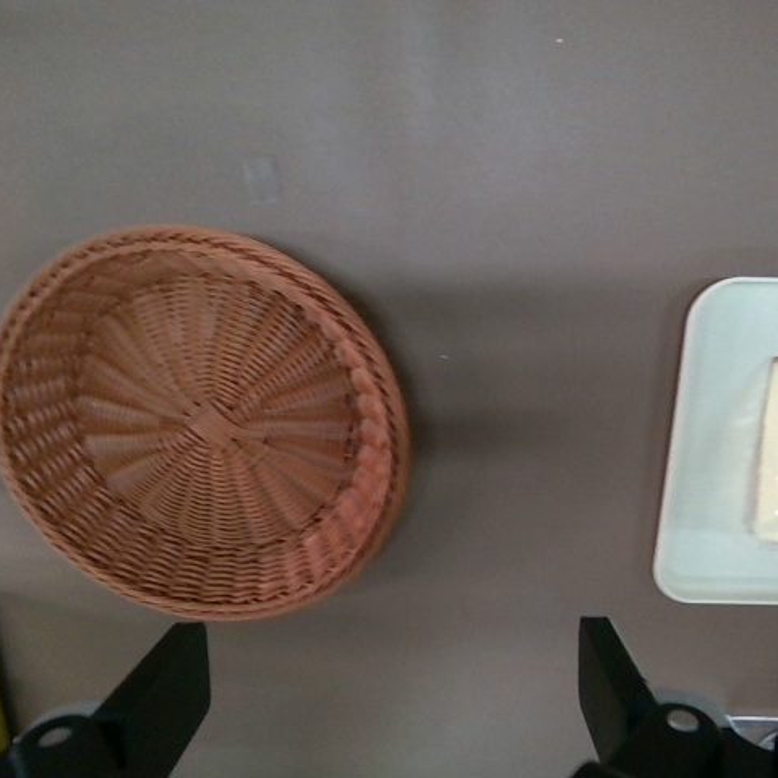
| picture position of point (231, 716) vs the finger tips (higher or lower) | lower |
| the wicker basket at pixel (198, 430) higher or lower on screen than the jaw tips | higher |
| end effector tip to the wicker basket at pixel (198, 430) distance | 36.7 cm |
